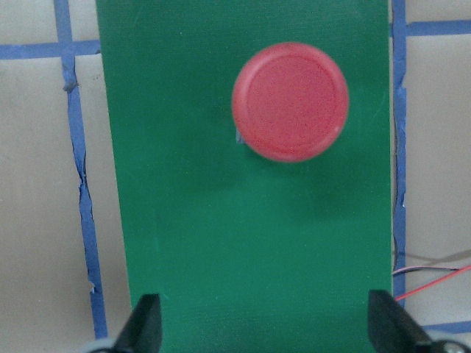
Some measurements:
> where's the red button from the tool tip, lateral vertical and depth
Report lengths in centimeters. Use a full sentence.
The hand-frame displacement from the fingertips to the red button is 1.3cm right, 9.5cm up and 1.0cm forward.
